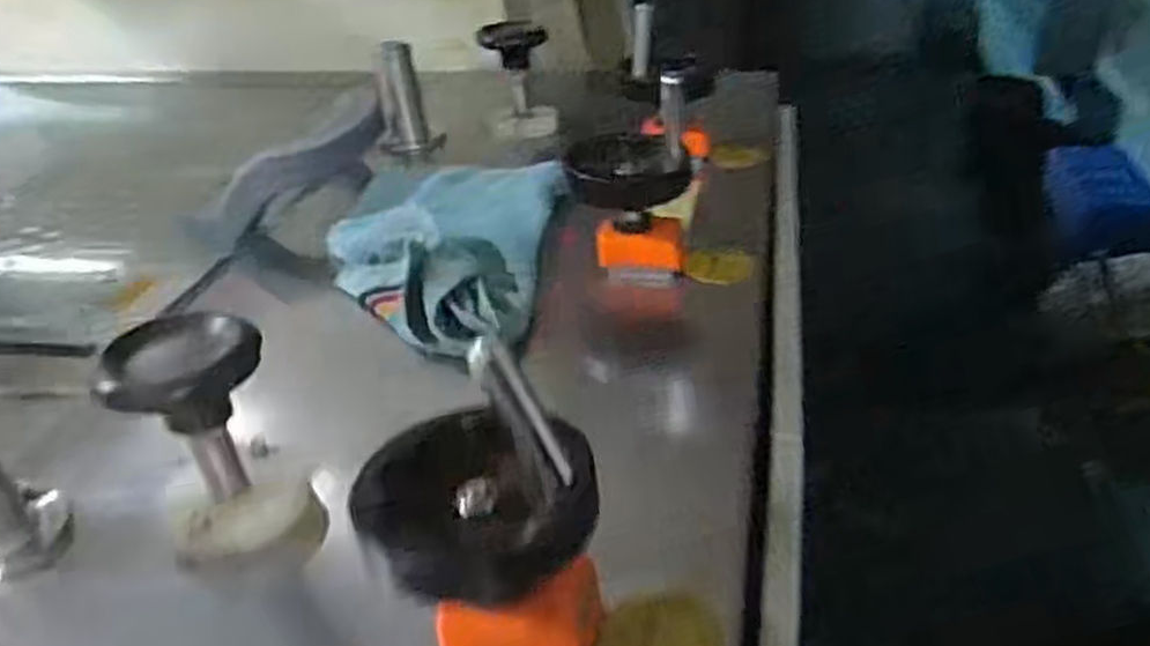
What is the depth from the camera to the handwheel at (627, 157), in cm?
67.5
